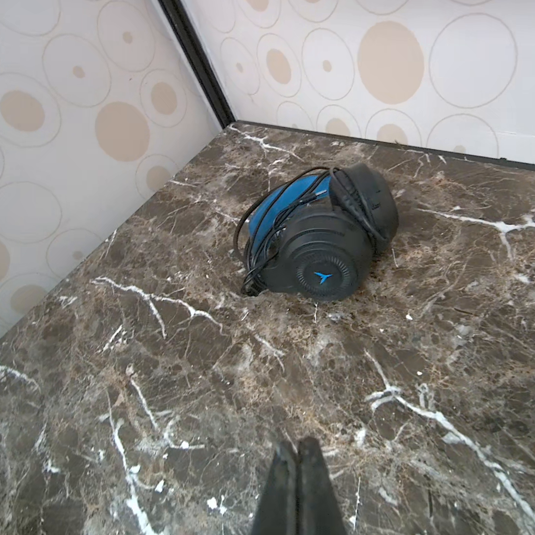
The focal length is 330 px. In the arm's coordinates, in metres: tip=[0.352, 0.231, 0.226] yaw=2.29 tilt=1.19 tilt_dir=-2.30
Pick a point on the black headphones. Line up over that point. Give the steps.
Black headphones: at (323, 222)
Going straight down, the gripper lands at: (382, 525)
Gap right in the picture ≈ -0.007 m
Gap up in the picture ≈ 0.217 m
Picture right, in the arm's axes = (cos(yaw), sin(yaw)) = (cos(2.29), sin(2.29)) = (-0.659, 0.752)
Picture up, in the arm's axes = (-sin(yaw), cos(yaw)) = (-0.752, -0.659)
Move = gap right × picture right + gap up × picture up = -0.007 × (-0.659, 0.752) + 0.217 × (-0.752, -0.659) = (-0.159, -0.148) m
Target = tip + move = (0.352, 0.231) + (-0.159, -0.148) = (0.193, 0.083) m
Length of the move = √((-0.159)² + (-0.148)²) = 0.217 m
Lined up to begin with (within 0.02 m)? 0.217 ≥ 0.02, so no
